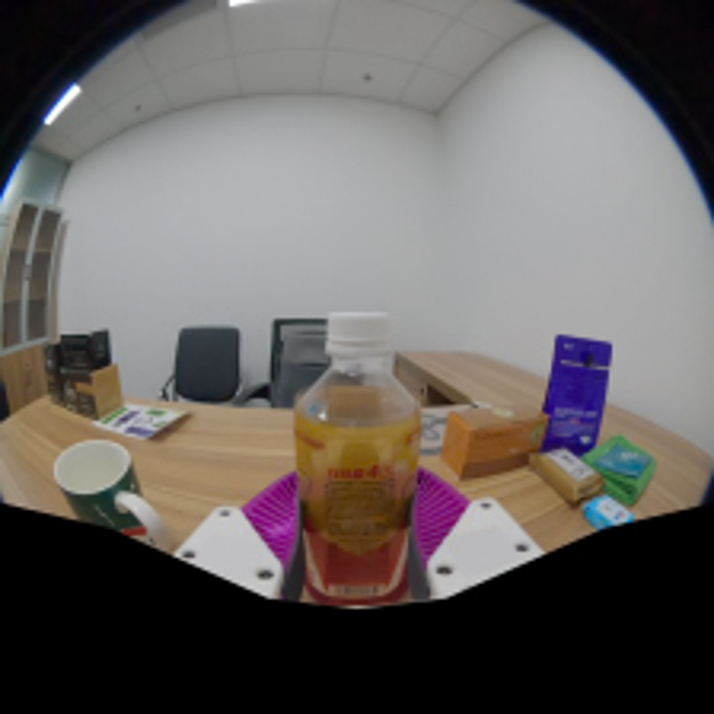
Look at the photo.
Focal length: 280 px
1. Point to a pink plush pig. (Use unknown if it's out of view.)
unknown
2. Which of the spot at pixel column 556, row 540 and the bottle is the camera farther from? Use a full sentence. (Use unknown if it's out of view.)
In terms of distance to the camera, between the spot at pixel column 556, row 540 and the bottle the larger belongs to the spot at pixel column 556, row 540.
